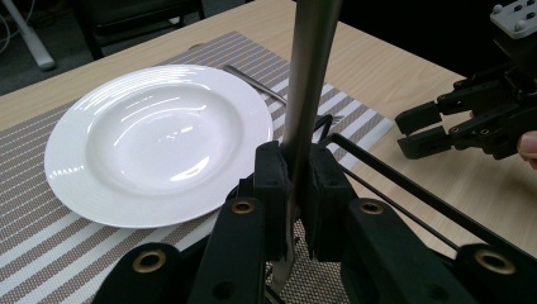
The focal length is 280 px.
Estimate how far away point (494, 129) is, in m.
0.210
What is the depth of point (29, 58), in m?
1.406
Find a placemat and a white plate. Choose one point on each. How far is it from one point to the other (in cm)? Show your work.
Placemat: at (62, 250), depth: about 22.5 cm
White plate: at (153, 142), depth: about 29.2 cm
Offset across the image: about 10.3 cm
Depth offset = 29.2 - 22.5 = 6.7 cm
Straight-line distance = sqrt(offset across the image^2 + depth offset^2) = sqrt(10.3^2 + 6.7^2) = 12.3 cm
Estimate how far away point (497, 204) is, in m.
0.270
